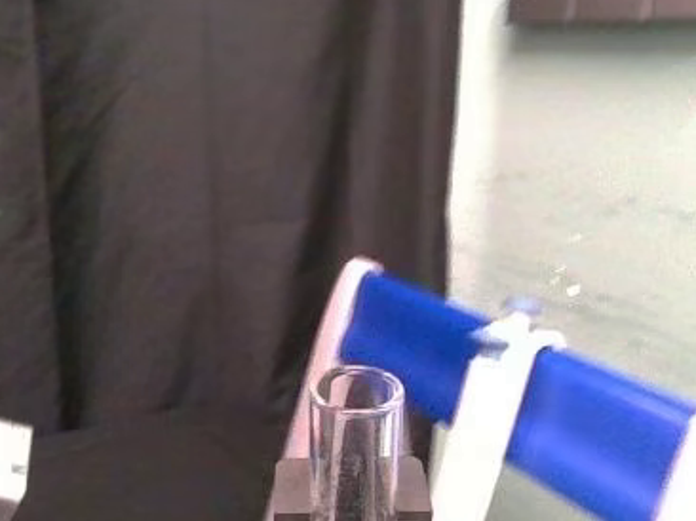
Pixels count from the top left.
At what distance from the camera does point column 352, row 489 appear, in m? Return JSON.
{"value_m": 0.138}
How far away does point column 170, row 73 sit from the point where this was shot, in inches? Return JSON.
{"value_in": 30.4}
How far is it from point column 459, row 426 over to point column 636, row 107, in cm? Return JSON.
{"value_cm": 50.2}
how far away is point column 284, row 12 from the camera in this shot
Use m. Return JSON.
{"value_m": 0.807}
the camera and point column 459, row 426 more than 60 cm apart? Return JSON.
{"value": false}
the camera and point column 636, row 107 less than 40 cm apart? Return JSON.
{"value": false}
